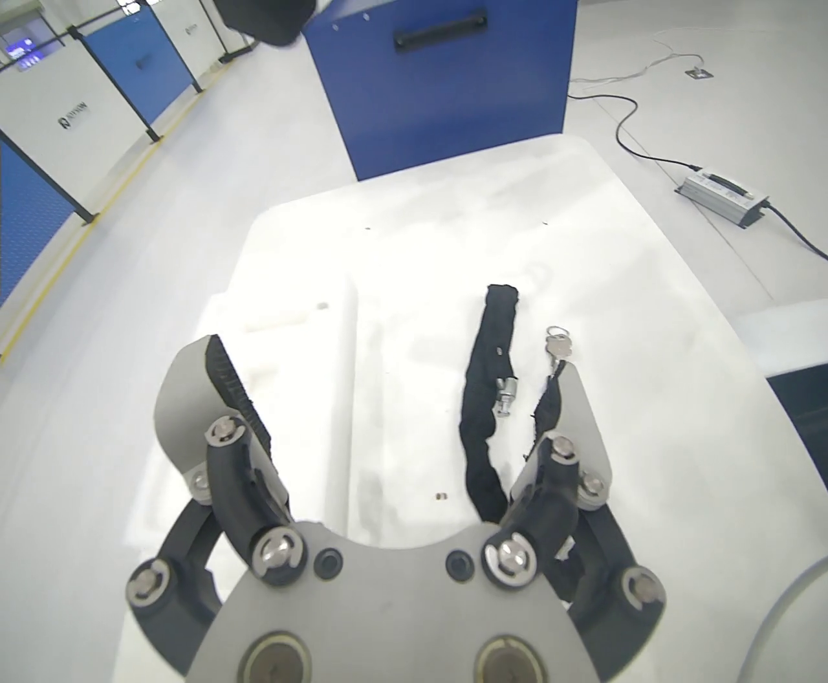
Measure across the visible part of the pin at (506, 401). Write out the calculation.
Physical span ≈ 3.4 cm
Opposite edges: (506, 378), (507, 416)
Span in pixels = √((507 - 506)² + (416 - 378)²) = 38 px
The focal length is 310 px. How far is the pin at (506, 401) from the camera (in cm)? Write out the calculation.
Depth = focal length × physical span / span in pixels = 310 × 3.4 / 38 = 27.7 cm
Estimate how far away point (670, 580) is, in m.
0.191
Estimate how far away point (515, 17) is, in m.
0.414
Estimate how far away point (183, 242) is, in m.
1.870
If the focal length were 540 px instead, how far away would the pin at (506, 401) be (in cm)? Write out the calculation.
Depth = focal length × physical span / span in pixels = 540 × 3.4 / 38 = 48.3 cm
